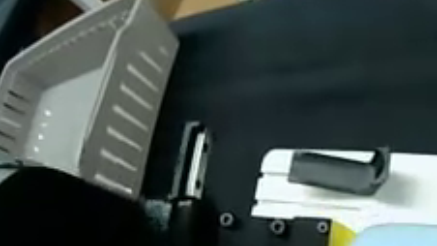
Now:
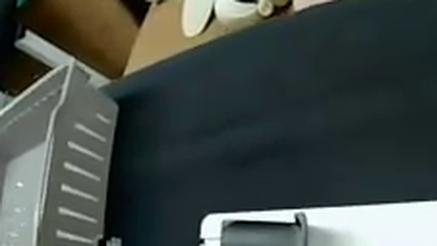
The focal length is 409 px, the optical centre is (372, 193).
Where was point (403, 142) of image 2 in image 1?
out of view
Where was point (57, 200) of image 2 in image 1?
[106, 119]
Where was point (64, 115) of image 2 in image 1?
[128, 38]
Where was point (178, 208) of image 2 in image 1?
[236, 142]
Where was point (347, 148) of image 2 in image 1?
[422, 102]
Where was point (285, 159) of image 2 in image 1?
[358, 106]
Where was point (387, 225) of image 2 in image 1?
out of view
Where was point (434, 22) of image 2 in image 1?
out of view
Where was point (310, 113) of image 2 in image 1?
[388, 66]
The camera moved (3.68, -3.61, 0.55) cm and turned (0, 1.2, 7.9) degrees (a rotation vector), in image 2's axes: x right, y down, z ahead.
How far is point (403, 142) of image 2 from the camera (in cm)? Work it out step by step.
In image 1: out of view, so can't triangulate
Depth by eye ≈ 25.7 cm
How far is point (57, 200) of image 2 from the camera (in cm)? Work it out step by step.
In image 1: (106, 119)
Lens distortion: too large to triangulate
Depth by eye ≈ 26.9 cm
